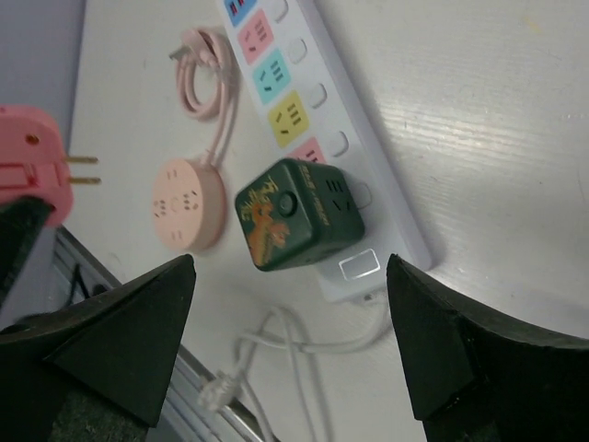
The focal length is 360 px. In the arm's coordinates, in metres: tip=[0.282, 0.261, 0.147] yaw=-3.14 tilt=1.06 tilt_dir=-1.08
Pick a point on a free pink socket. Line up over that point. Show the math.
Free pink socket: at (256, 36)
Where the gripper would land: (399, 249)
Gap right in the picture: about -0.123 m
Gap up in the picture: about 0.172 m
Picture right, in the arm's axes = (cos(yaw), sin(yaw)) = (cos(-3.14), sin(-3.14)) = (-1.000, -0.002)
Picture up, in the arm's axes = (-sin(yaw), cos(yaw)) = (0.002, -1.000)
Move = gap right * picture right + gap up * picture up = -0.123 * (-1.000, -0.002) + 0.172 * (0.002, -1.000) = (0.123, -0.172) m
Target = tip + move = (0.282, 0.261) + (0.123, -0.172) = (0.405, 0.089) m
Length of the move = sqrt(0.123^2 + (-0.172)^2) = 0.211 m
Already lined up (within 0.02 m)? 0.211 >= 0.02, so no
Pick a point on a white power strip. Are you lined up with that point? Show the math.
White power strip: at (301, 89)
Where the gripper would land: (399, 249)
Gap right in the picture: about -0.077 m
Gap up in the picture: about 0.117 m
Picture right, in the arm's axes = (cos(yaw), sin(yaw)) = (cos(-3.14), sin(-3.14)) = (-1.000, -0.002)
Picture up, in the arm's axes = (-sin(yaw), cos(yaw)) = (0.002, -1.000)
Move = gap right * picture right + gap up * picture up = -0.077 * (-1.000, -0.002) + 0.117 * (0.002, -1.000) = (0.077, -0.117) m
Target = tip + move = (0.282, 0.261) + (0.077, -0.117) = (0.359, 0.144) m
Length of the move = sqrt(0.077^2 + (-0.117)^2) = 0.140 m
Lined up (within 0.02 m)? 0.140 >= 0.02, so no
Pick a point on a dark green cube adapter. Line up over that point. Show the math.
Dark green cube adapter: at (297, 212)
Where the gripper would land: (399, 249)
Gap right in the picture: about -0.033 m
Gap up in the picture: about 0.022 m
Picture right, in the arm's axes = (cos(yaw), sin(yaw)) = (cos(-3.14), sin(-3.14)) = (-1.000, -0.002)
Picture up, in the arm's axes = (-sin(yaw), cos(yaw)) = (0.002, -1.000)
Move = gap right * picture right + gap up * picture up = -0.033 * (-1.000, -0.002) + 0.022 * (0.002, -1.000) = (0.033, -0.022) m
Target = tip + move = (0.282, 0.261) + (0.033, -0.022) = (0.315, 0.239) m
Length of the move = sqrt(0.033^2 + (-0.022)^2) = 0.040 m
Already lined up (within 0.02 m)? 0.040 >= 0.02, so no
